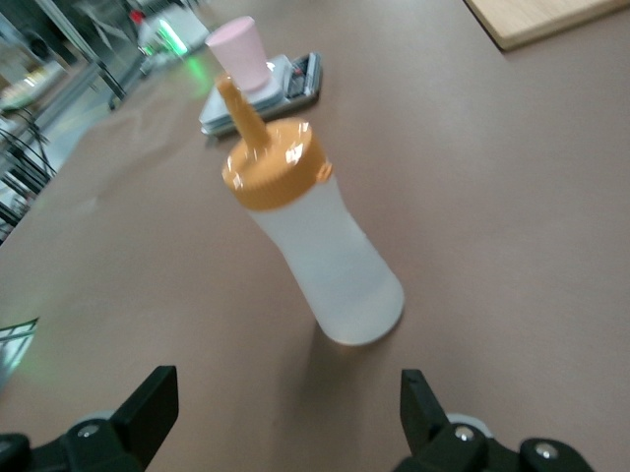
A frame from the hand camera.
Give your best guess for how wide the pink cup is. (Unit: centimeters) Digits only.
6.5
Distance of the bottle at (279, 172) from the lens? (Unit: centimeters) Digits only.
17.7
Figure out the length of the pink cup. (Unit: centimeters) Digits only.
10.3
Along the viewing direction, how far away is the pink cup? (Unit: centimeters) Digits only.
53.2
